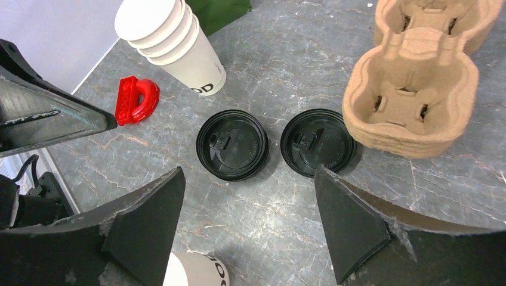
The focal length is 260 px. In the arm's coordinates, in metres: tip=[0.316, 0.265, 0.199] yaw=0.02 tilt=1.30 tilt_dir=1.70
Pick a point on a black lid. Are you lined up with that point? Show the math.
Black lid: at (233, 140)
Spot straight below the gripper: (305, 213)
Gap right in the picture ≈ -0.084 m
Gap up in the picture ≈ 0.097 m
Picture right, in the arm's axes = (cos(yaw), sin(yaw)) = (cos(0.02), sin(0.02)) = (1.000, 0.020)
Picture up, in the arm's axes = (-sin(yaw), cos(yaw)) = (-0.020, 1.000)
Move = gap right × picture right + gap up × picture up = -0.084 × (1.000, 0.020) + 0.097 × (-0.020, 1.000) = (-0.086, 0.095) m
New position = tip + move = (0.316, 0.265) + (-0.086, 0.095) = (0.230, 0.360) m
Length of the move = √((-0.086)² + 0.095²) = 0.128 m
Lined up (within 0.02 m)? 0.128 ≥ 0.02, so no
